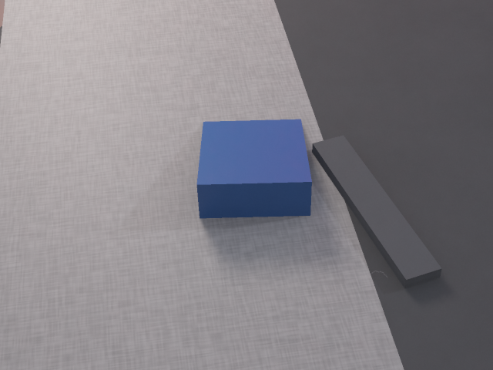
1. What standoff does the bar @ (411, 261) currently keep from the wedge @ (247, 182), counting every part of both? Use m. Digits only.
0.005
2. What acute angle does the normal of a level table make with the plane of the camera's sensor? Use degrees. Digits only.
42
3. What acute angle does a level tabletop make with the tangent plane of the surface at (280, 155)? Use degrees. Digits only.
16
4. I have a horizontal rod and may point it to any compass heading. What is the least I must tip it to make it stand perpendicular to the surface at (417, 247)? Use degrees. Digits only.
90
